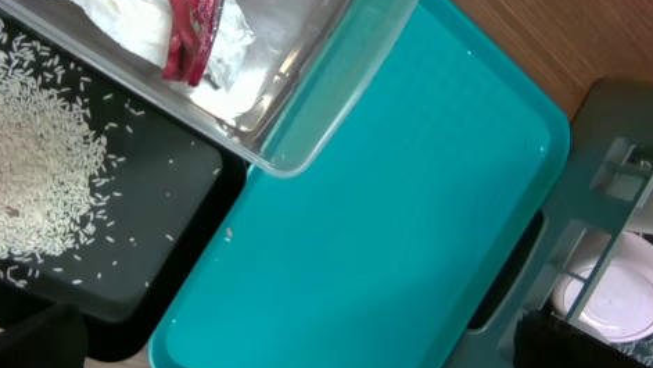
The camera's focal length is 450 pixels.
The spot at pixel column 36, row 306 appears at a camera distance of 33.5 cm.
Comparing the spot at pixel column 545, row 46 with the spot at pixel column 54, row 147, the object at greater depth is the spot at pixel column 545, row 46.
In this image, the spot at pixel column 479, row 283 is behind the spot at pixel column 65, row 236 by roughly 17.3 cm.
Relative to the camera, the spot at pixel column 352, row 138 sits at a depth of 40.7 cm.
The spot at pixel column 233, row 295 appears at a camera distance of 39.8 cm.
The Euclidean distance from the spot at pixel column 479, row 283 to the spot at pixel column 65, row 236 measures 40.9 cm.
